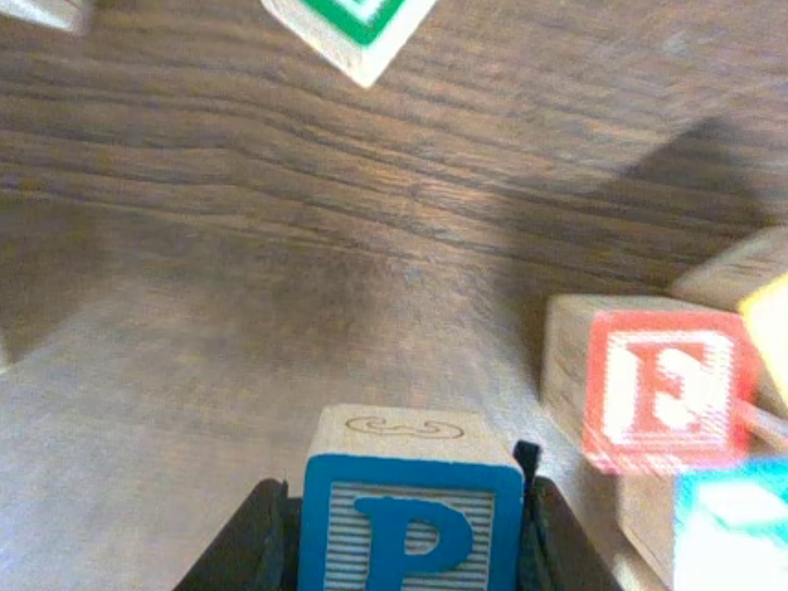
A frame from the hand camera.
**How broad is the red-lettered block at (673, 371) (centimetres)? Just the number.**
3.4

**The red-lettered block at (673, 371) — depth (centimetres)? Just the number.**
11.4

